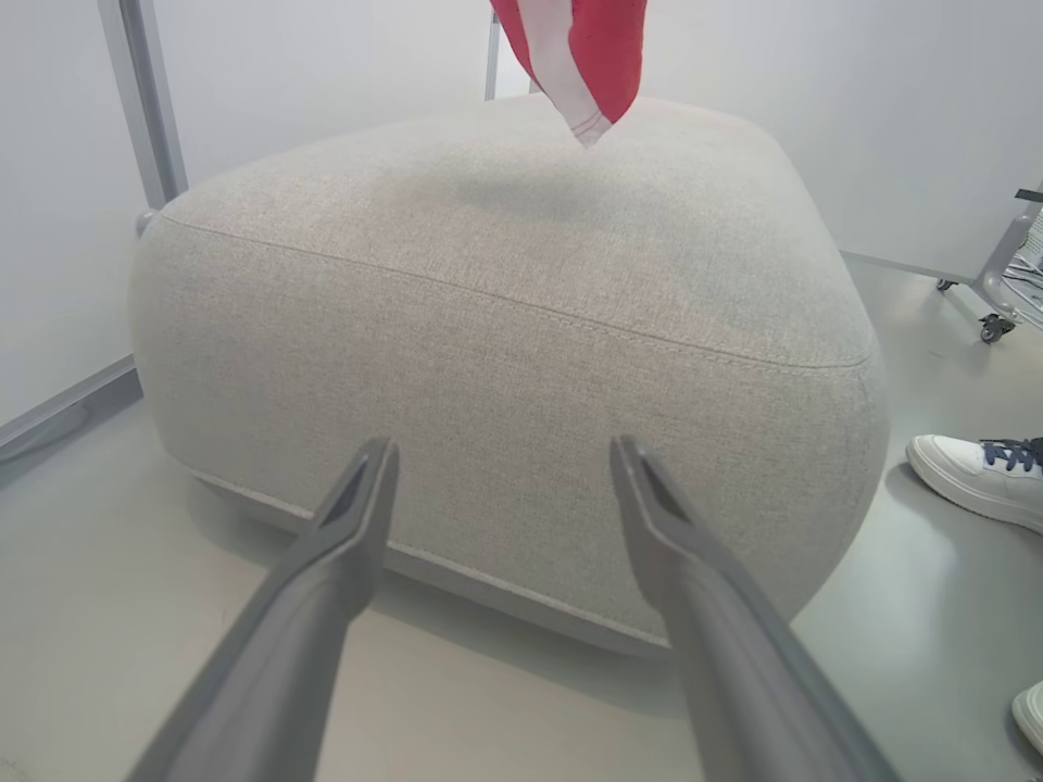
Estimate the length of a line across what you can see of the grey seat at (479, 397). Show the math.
True span ≈ 52.9 cm
Edge pixels: (187, 466), (862, 309)
Span in the image = √((862 − 187)² + (466 − 309)²) = 693 px
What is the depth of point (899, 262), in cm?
123.7
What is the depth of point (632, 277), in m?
0.312
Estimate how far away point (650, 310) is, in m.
0.299
